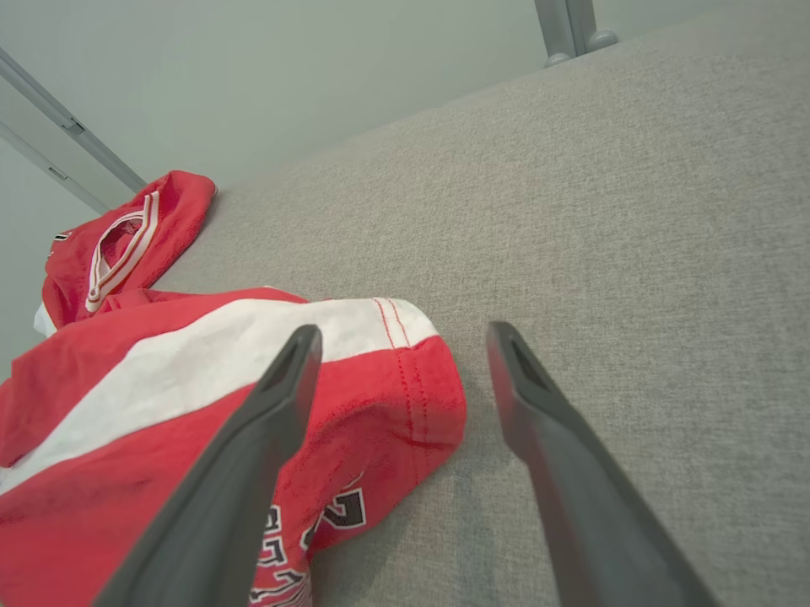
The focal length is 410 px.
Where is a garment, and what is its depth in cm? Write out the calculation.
Location: (109, 255)
Edge pixels: (42, 294), (209, 201)
Size in the image = sqrt((209 - 42)^2 + (294 - 201)^2) = 191 px
Physical size ≈ 19.6 cm
Depth = focal length * physical size / size in the image = 410 * 19.6 / 191 = 42.1 cm
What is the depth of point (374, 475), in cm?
14.9
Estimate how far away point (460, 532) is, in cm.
14.6
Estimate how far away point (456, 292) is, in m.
0.206
